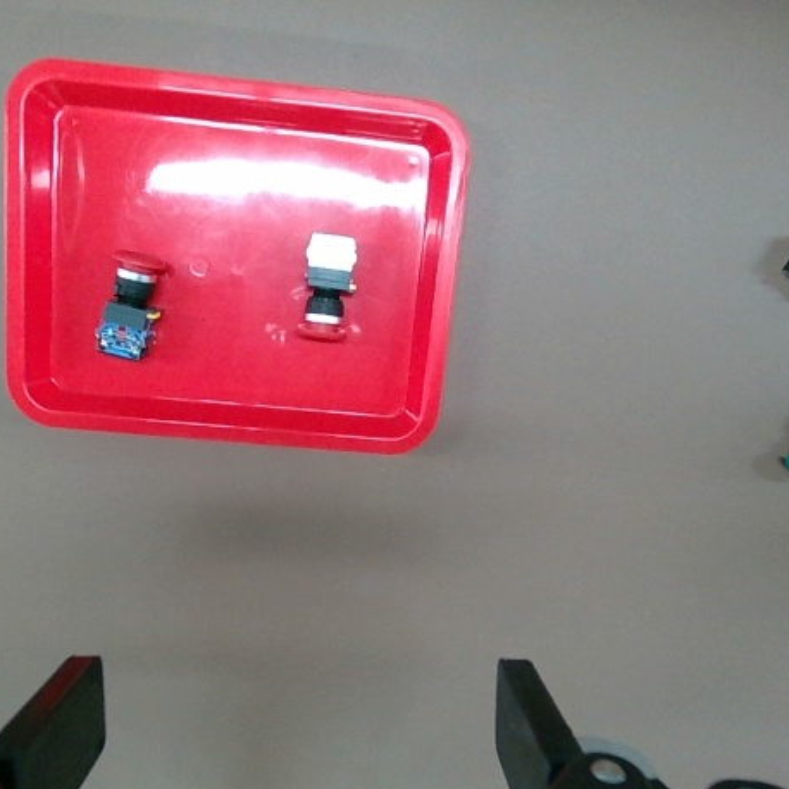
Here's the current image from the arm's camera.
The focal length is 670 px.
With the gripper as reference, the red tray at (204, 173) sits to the left.
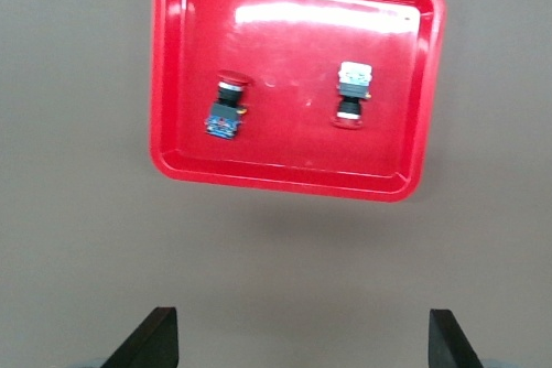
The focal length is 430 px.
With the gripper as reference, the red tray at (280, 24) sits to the left.
